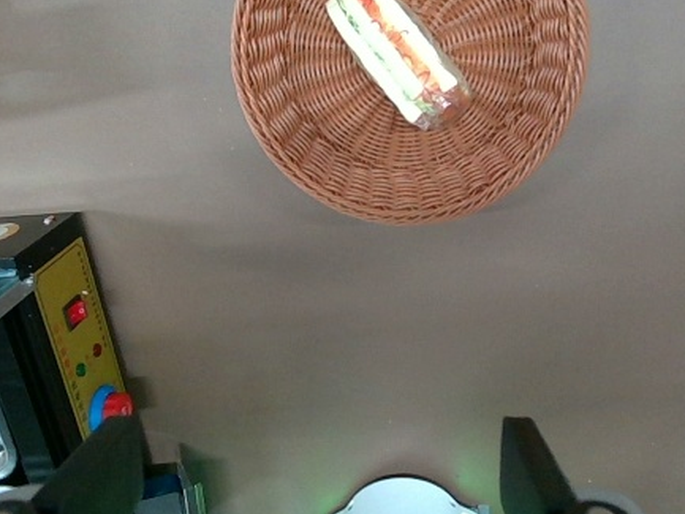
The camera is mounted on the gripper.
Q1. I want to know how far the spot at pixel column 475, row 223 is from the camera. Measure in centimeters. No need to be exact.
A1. About 61 cm.

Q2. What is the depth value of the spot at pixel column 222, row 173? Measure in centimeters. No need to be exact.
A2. About 61 cm.

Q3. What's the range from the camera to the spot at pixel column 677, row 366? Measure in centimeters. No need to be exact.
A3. About 65 cm.

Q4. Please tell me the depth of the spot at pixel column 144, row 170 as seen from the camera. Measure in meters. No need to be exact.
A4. About 0.62 m.

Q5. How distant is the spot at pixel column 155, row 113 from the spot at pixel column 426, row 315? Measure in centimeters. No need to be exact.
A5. About 34 cm.

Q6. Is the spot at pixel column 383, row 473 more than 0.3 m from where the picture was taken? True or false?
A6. True.

